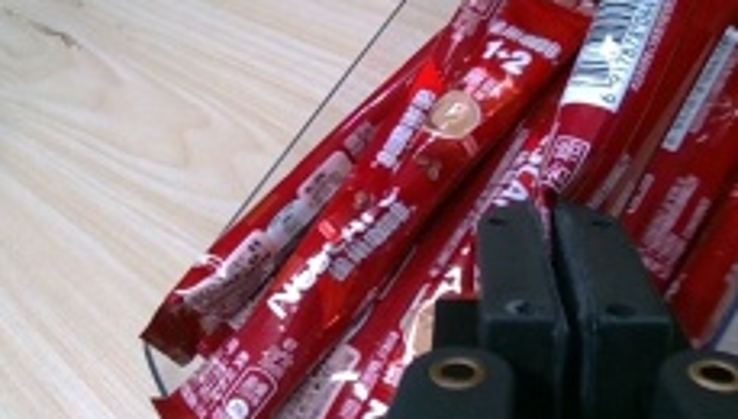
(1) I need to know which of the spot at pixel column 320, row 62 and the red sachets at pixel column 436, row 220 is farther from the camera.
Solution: the spot at pixel column 320, row 62
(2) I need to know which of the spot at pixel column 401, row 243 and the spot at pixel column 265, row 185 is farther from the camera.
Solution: the spot at pixel column 265, row 185
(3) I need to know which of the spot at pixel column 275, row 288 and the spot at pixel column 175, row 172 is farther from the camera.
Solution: the spot at pixel column 175, row 172
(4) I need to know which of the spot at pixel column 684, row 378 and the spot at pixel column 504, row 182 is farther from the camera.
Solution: the spot at pixel column 504, row 182
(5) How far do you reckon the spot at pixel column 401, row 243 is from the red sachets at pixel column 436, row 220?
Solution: 0.012 m
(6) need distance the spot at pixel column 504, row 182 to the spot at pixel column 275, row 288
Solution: 0.059 m
